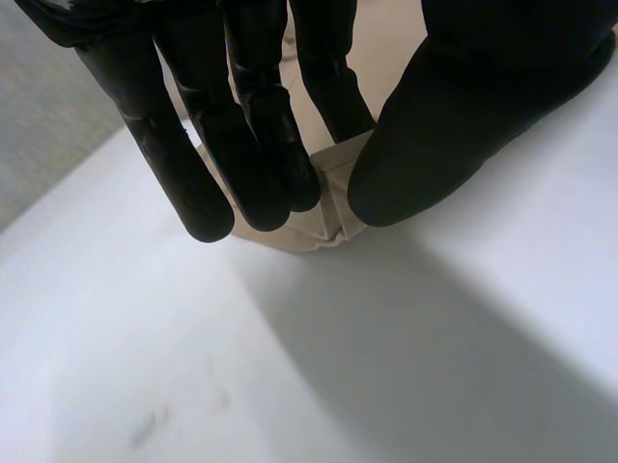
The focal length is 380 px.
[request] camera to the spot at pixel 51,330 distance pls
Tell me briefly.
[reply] Along the camera's viewing axis, the spot at pixel 51,330 is 318 mm out.
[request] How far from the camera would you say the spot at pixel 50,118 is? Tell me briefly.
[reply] In this image, the depth of the spot at pixel 50,118 is roughly 592 mm.
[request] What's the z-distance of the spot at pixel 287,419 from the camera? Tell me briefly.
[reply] The camera sees the spot at pixel 287,419 at a depth of 164 mm.
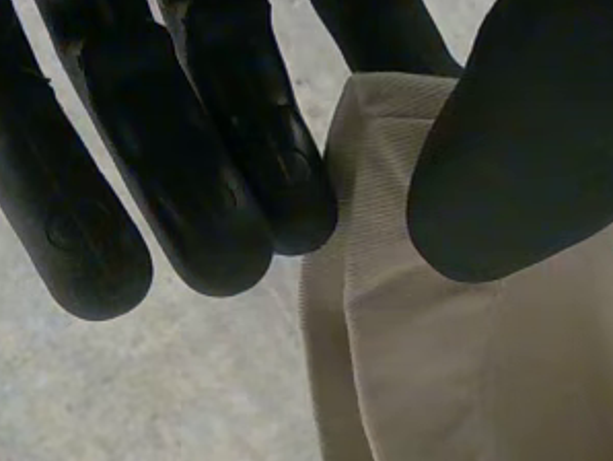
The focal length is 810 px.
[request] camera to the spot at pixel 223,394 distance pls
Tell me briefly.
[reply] Along the camera's viewing axis, the spot at pixel 223,394 is 701 mm out.
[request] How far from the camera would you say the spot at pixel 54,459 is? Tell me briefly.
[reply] In this image, the depth of the spot at pixel 54,459 is roughly 664 mm.
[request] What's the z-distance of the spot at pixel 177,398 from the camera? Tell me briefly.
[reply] The camera sees the spot at pixel 177,398 at a depth of 692 mm.
